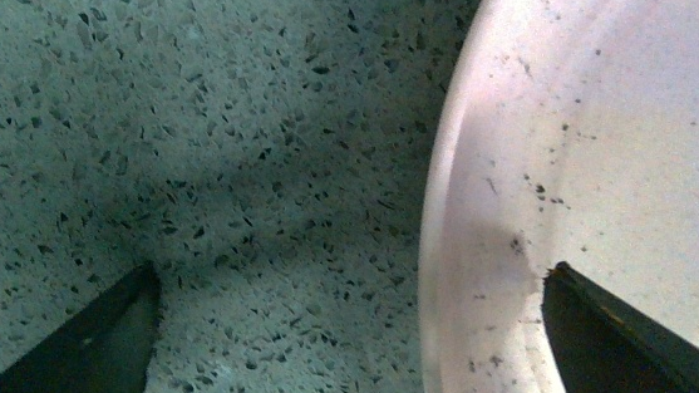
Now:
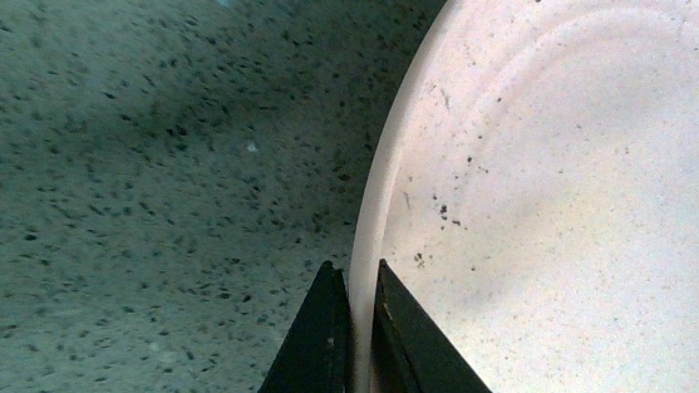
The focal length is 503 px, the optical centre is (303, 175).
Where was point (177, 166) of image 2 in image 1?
[97, 61]
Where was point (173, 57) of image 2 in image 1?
out of view
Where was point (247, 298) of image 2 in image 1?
[200, 233]
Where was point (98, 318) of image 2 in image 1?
[8, 262]
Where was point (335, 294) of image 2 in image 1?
on the gripper
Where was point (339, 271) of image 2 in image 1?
on the gripper
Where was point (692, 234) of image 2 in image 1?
out of view
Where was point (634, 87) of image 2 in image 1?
out of view
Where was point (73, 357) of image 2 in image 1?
out of view
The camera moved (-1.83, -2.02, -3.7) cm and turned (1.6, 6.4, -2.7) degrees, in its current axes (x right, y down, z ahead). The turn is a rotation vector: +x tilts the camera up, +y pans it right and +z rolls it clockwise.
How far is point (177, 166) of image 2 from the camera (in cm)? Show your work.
Match in image 1: (97, 61)
Lens distortion: small
Without the rotation = (97, 61) rotated by (-1.6, -6.4, 2.7) degrees = (35, 59)
Disparity in x = 35 − 177 = -142 px
Pixels from centre = 35 − 303 = -268 px
Depth = (focal length × move right − pixels from centre × move ahead) / disparity = (503 × (-1.83) − (-268) × (-3.7)) / (-142) = (-920.49 − 991.6) / (-142) = -1912.09 / (-142) = 13.5 cm
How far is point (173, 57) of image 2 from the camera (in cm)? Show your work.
Match in image 1: out of view, so can't triangulate
Depth ≈ 13.3 cm
